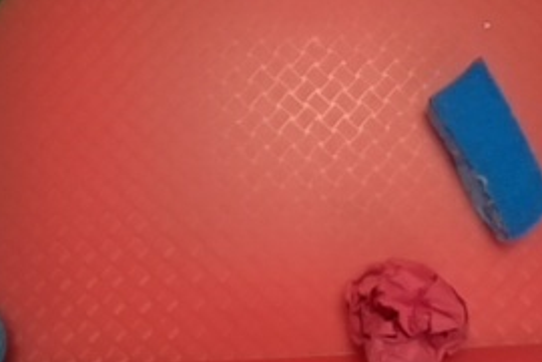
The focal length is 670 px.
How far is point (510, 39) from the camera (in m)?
0.30
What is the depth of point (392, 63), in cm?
29.6
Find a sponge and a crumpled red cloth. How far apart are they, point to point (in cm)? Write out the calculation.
Sponge: pixel (490, 145), depth ≈ 28.1 cm
Crumpled red cloth: pixel (404, 322), depth ≈ 26.1 cm
Offset in the image plane ≈ 8.2 cm
Depth offset = 28.1 − 26.1 = 2.0 cm
Distance = √(offset in the image plane² + depth offset²) = √(8.2² + 2.0²) = 8.4 cm
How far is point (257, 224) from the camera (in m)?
0.29
